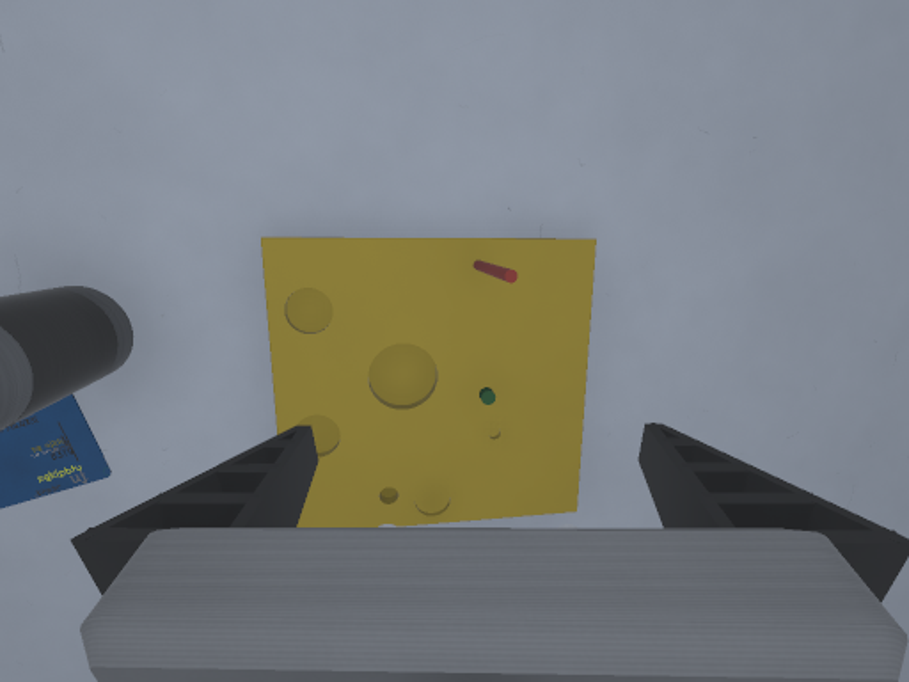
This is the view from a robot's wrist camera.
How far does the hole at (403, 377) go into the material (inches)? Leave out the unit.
0.3
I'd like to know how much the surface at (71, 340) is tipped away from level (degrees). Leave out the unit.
90
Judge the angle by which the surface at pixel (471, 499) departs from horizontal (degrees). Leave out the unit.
0
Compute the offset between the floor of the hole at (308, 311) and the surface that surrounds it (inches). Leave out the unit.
0.2
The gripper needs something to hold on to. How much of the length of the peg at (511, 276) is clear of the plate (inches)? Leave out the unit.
2.6
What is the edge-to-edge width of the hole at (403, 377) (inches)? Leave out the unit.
1.5
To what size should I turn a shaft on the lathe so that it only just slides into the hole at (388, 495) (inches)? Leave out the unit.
0.4
